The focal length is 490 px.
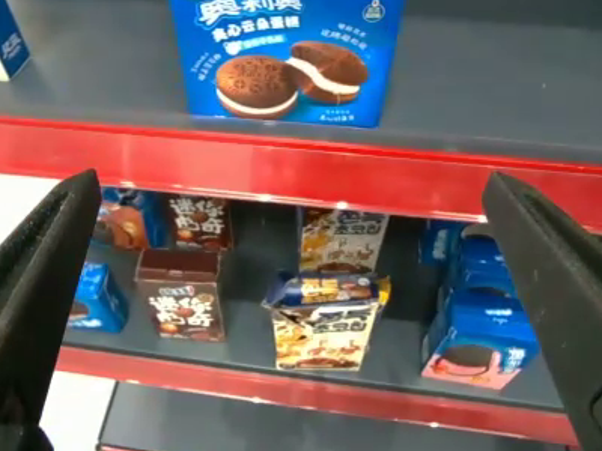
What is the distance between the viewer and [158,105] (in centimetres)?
27.9

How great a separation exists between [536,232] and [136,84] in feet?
0.84

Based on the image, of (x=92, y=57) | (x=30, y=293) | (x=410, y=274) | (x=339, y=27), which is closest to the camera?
(x=30, y=293)

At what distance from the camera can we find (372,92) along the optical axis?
0.25 meters

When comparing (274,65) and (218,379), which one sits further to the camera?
(218,379)

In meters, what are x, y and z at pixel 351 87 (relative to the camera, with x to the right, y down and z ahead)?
(0.025, -0.069, 0.248)

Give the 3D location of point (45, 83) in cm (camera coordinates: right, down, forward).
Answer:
(-16.2, -9.1, 29.6)

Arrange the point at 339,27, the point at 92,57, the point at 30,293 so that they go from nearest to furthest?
the point at 30,293
the point at 339,27
the point at 92,57

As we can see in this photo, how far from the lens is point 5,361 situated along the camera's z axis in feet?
0.24

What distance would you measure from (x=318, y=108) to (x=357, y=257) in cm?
40.6

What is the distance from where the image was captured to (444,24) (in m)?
0.34

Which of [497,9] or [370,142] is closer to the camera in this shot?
[370,142]

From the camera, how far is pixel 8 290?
8.4 centimetres

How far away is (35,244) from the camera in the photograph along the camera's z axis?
0.09m

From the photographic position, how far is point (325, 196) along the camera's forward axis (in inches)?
10.56

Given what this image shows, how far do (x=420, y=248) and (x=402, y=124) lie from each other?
0.46 meters

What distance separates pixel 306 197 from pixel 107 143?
0.12m

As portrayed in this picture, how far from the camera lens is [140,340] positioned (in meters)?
0.62

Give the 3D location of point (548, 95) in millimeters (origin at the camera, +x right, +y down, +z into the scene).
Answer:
(139, -74, 290)

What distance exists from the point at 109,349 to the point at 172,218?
0.19m

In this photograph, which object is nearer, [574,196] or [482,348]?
[574,196]

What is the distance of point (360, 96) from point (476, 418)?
491 millimetres

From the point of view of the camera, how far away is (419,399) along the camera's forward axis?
1.951ft
